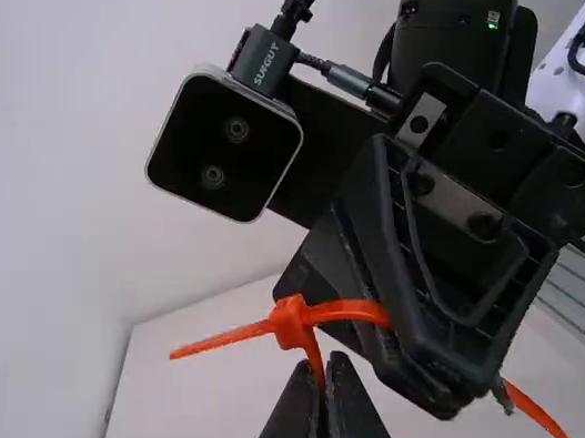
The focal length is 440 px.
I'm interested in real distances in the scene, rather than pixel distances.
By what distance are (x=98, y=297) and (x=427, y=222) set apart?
2.827 feet

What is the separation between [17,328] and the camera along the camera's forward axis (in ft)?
1.98

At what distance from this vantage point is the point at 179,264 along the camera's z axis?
91.2cm

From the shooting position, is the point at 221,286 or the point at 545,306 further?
the point at 221,286

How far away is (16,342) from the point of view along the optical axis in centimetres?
59.3

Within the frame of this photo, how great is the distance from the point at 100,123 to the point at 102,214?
0.17 m

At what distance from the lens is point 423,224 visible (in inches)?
5.07

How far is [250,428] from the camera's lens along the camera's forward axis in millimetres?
591

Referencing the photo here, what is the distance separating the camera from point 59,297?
2.403 feet

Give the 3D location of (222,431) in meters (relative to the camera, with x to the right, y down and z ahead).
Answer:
(-0.096, 0.294, 0.600)

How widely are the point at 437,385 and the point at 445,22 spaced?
181 millimetres

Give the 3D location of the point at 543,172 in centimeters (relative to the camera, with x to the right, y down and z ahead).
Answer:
(7.7, -1.4, 12.7)

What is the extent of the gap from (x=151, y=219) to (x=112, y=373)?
292 millimetres

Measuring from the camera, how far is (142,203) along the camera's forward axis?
33.58 inches

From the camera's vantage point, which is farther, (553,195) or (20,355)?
(20,355)

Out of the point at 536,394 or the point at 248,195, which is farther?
the point at 536,394

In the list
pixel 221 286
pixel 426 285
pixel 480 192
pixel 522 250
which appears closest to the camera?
pixel 426 285

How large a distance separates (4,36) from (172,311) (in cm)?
57.5

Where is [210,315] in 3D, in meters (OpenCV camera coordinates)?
(-0.163, 0.193, 0.878)

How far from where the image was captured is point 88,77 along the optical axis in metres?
0.76

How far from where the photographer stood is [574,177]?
127 mm

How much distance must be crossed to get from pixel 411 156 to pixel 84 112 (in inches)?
30.64

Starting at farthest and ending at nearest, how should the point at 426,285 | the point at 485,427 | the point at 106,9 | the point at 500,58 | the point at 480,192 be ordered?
the point at 106,9 → the point at 485,427 → the point at 500,58 → the point at 480,192 → the point at 426,285
